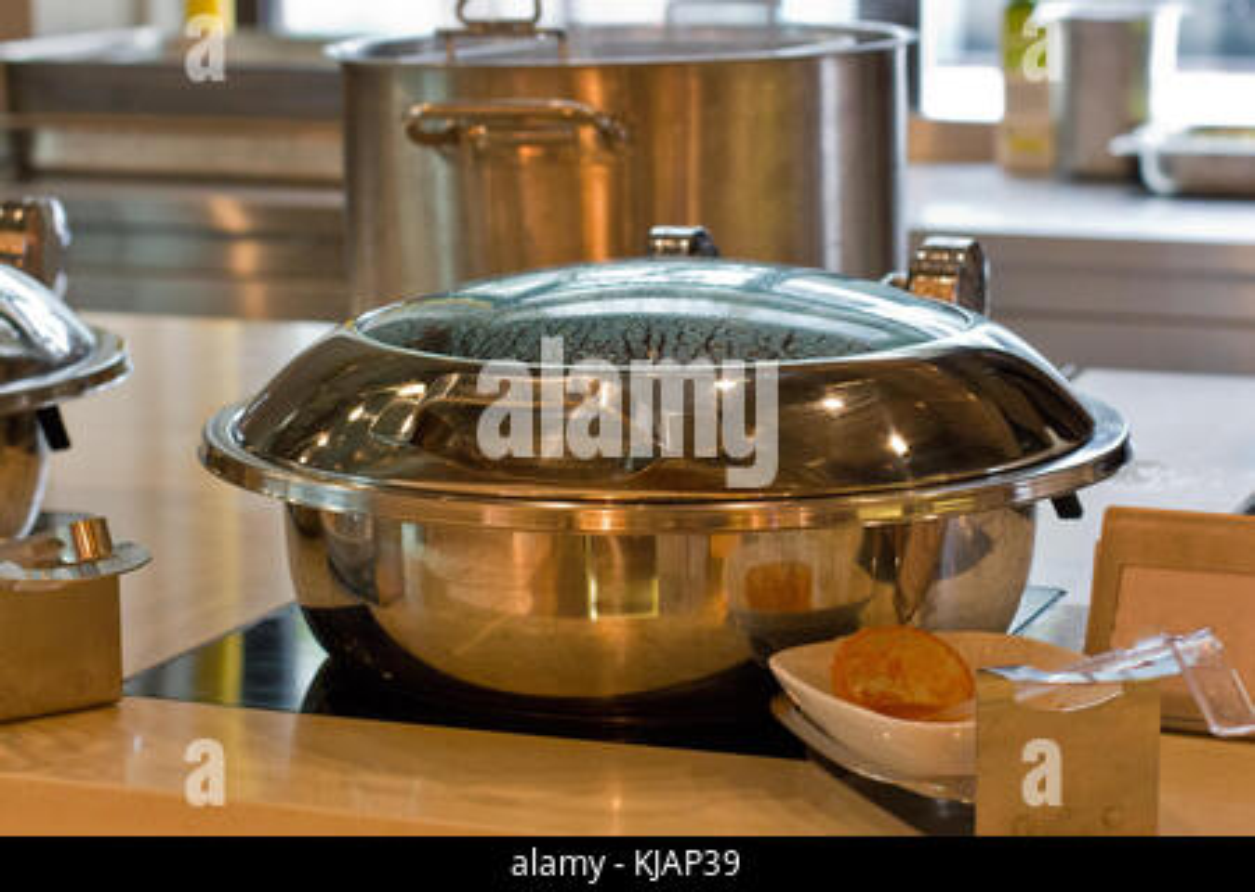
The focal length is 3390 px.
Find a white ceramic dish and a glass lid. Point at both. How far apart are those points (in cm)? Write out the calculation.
White ceramic dish: at (904, 734), depth ≈ 141.9 cm
Glass lid: at (659, 394), depth ≈ 147.6 cm
Offset in the image plane ≈ 17.6 cm
Depth offset = 147.6 - 141.9 = 5.7 cm
Distance = sqrt(offset in the image plane^2 + depth offset^2) = sqrt(17.6^2 + 5.7^2) = 18.5 cm
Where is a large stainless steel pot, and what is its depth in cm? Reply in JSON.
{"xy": [662, 514], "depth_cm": 145.1}
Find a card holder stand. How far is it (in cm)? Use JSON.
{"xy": [1066, 759], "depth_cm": 137.5}
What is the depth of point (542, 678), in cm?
152.1
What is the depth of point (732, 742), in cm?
152.1
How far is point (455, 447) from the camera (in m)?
1.49
